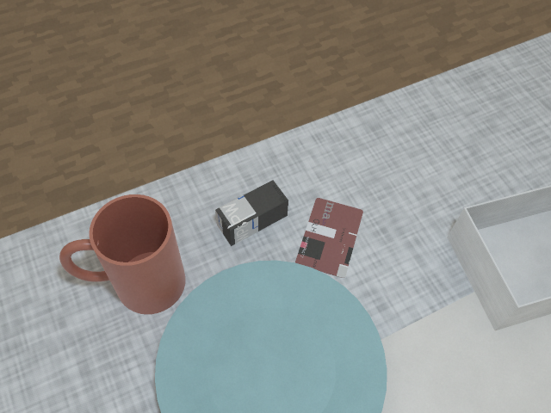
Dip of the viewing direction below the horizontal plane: 59 degrees
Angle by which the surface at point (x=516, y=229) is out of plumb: 90 degrees
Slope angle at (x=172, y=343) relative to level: 16 degrees
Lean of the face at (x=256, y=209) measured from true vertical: 89 degrees
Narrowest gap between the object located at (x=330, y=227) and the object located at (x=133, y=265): 0.114 m
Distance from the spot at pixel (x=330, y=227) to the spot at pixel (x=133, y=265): 0.231 m
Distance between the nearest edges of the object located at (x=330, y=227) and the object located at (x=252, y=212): 0.024 m
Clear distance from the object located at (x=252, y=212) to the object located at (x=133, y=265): 0.054 m
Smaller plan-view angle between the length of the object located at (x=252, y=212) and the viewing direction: 55 degrees
